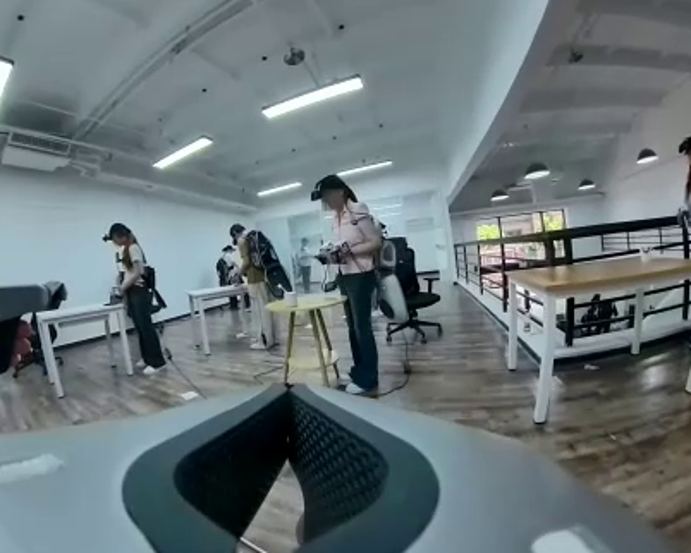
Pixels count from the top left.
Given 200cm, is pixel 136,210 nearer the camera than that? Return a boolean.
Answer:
False
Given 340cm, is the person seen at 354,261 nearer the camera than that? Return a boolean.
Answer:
True
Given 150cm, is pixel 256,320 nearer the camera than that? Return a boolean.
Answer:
False
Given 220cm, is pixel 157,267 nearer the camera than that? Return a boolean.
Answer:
False
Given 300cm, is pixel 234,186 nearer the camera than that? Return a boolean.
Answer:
False
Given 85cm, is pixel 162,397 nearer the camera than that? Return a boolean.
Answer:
False
